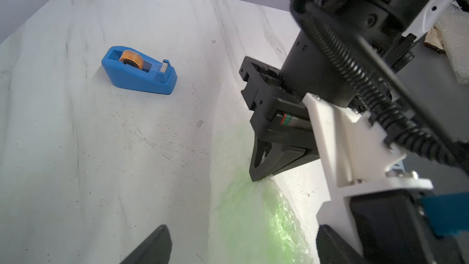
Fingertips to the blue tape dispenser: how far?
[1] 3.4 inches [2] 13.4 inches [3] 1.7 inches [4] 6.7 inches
2
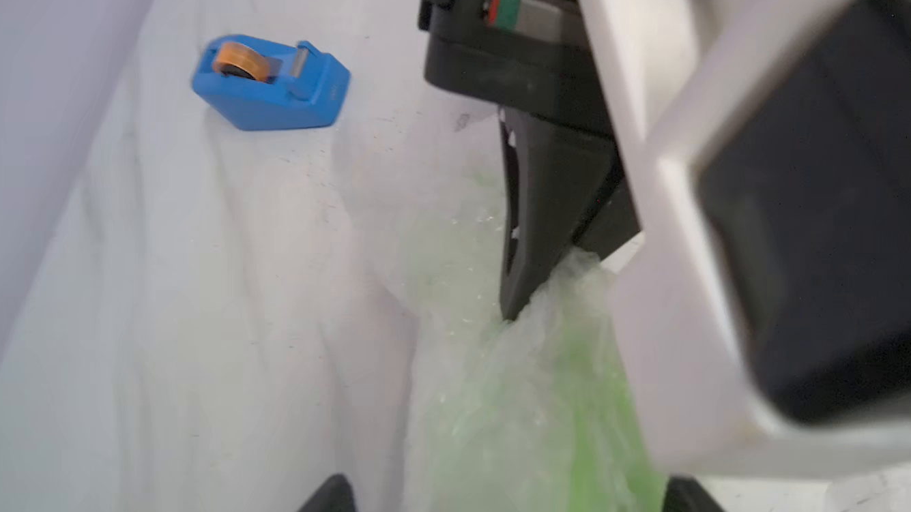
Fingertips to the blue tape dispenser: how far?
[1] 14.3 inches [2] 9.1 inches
1
